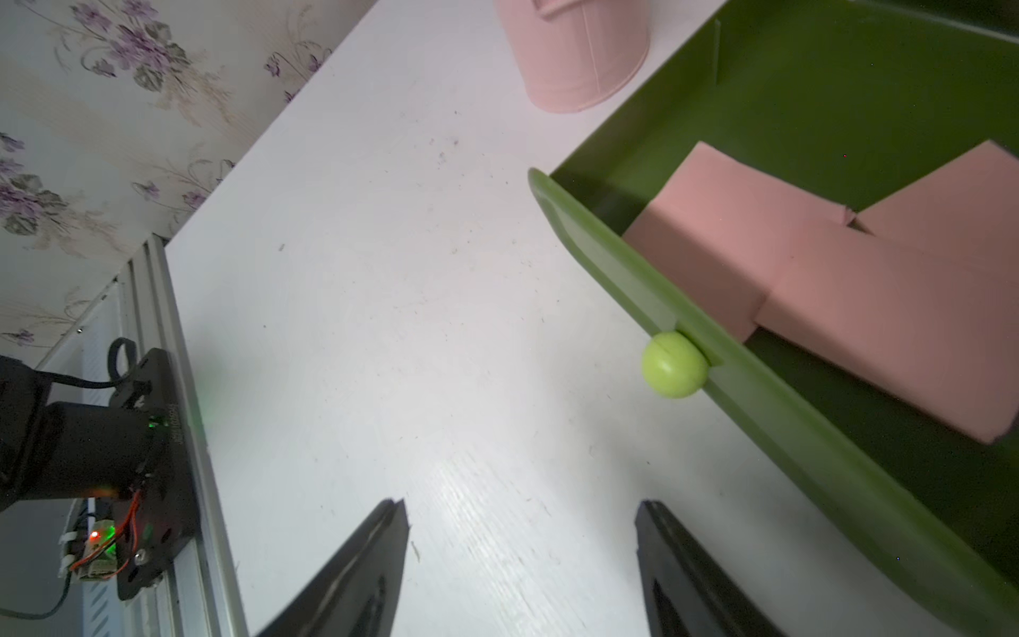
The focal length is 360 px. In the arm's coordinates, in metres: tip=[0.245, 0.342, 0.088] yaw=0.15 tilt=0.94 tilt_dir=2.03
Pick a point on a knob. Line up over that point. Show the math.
Knob: at (673, 363)
Spot straight below the gripper: (583, 505)
Error right in the picture: about 0.045 m
Error up in the picture: about 0.046 m
Picture right, in the arm's axes = (cos(yaw), sin(yaw)) = (cos(0.15), sin(0.15)) = (0.989, 0.149)
Picture up, in the arm's axes = (-sin(yaw), cos(yaw)) = (-0.149, 0.989)
Move = error right * picture right + error up * picture up = 0.045 * (0.989, 0.149) + 0.046 * (-0.149, 0.989) = (0.038, 0.052) m
Goal = tip + move = (0.245, 0.342) + (0.038, 0.052) = (0.283, 0.394) m
Distance to move = sqrt(0.038^2 + 0.052^2) = 0.064 m
Lined up already (within 0.02 m)? 0.064 >= 0.02, so no
